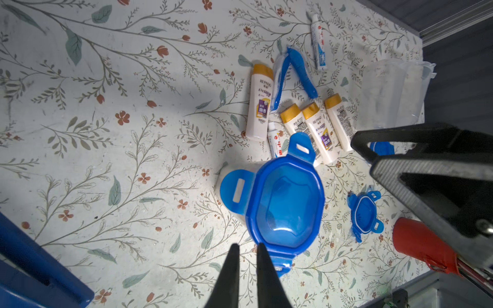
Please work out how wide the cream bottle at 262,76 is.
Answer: 1.3 in
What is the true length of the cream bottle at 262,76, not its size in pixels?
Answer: 4.7 in
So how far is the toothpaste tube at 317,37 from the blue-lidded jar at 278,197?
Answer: 13.9 in
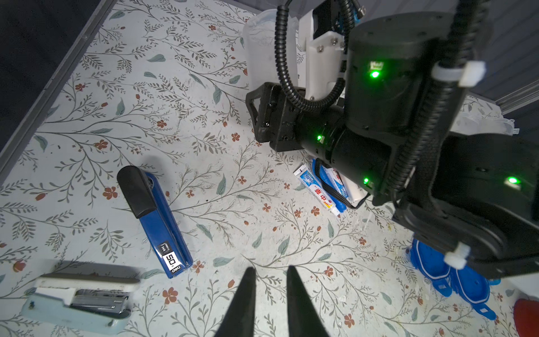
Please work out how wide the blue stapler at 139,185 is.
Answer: 1.7 in
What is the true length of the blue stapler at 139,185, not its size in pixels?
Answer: 5.7 in
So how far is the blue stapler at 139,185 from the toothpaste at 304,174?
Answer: 10.3 in
